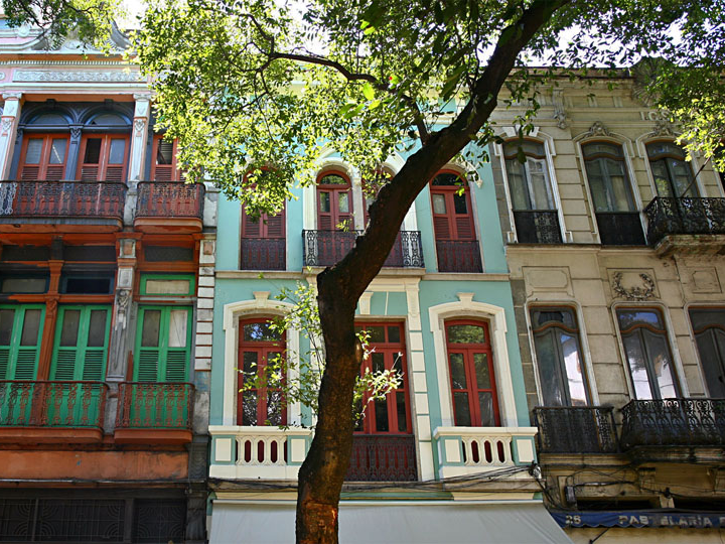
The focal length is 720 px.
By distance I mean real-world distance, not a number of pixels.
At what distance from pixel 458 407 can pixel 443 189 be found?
14.8 ft

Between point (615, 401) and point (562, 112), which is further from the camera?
point (562, 112)

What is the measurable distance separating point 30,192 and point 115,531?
20.4 ft

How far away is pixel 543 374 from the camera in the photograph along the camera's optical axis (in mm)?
13110

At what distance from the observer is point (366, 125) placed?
9865 mm

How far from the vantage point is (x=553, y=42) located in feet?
34.0

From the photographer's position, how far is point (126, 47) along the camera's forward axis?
586 inches

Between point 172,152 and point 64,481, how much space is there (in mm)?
6606

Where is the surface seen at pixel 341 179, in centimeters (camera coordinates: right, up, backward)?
(-42, 186, -1453)

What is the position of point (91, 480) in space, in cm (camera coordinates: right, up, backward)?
(-423, -324, -1109)

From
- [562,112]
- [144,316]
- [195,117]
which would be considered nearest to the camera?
[195,117]

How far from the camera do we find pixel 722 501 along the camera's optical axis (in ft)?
39.6

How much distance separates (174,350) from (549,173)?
820 centimetres

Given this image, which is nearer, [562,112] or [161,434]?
[161,434]

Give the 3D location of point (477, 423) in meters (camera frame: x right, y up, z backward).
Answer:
(1.97, -2.60, -12.41)

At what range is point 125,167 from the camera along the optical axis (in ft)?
46.3

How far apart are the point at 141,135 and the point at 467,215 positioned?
6.66 metres

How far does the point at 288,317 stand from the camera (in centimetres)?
965

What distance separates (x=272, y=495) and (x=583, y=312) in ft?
21.3

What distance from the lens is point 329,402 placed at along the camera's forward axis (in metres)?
6.42

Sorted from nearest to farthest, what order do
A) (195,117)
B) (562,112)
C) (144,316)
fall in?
(195,117) → (144,316) → (562,112)

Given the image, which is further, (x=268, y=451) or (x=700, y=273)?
(x=700, y=273)

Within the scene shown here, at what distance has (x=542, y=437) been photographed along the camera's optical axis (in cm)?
1227
